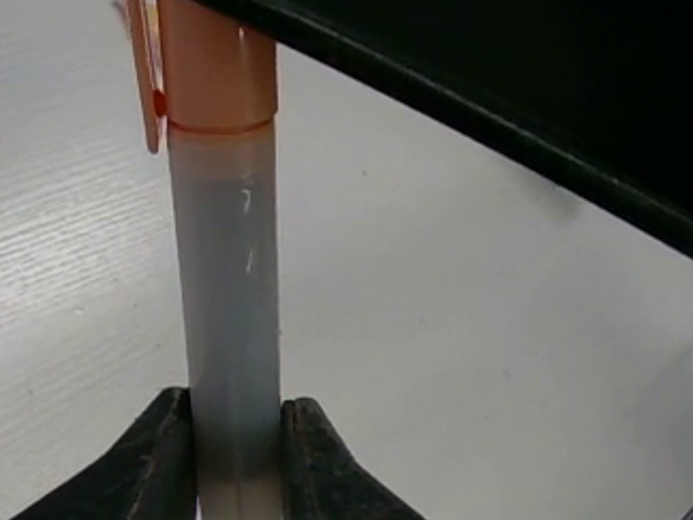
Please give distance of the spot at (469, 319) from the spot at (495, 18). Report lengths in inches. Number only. 16.3
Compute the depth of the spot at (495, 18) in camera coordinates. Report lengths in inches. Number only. 3.7
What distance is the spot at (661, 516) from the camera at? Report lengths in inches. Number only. 20.8
